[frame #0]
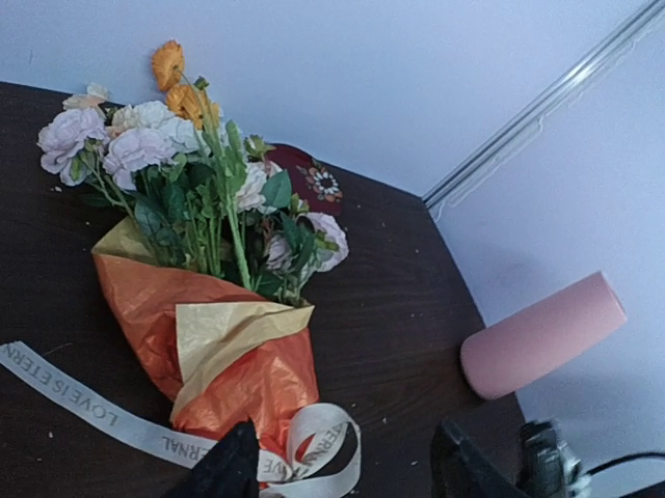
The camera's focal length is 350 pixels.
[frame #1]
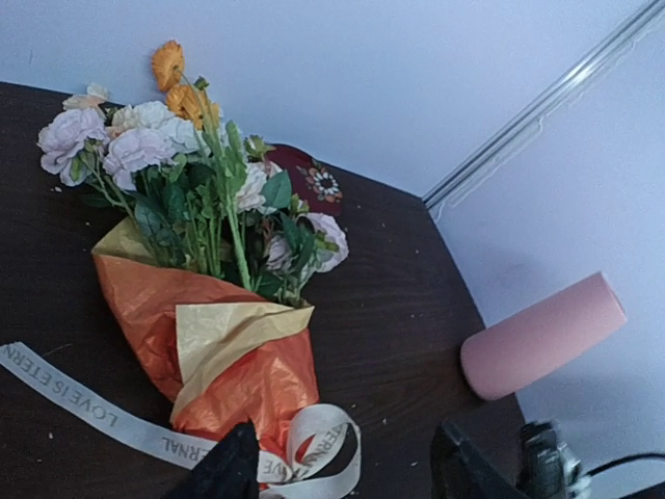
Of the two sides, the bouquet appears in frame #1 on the left.
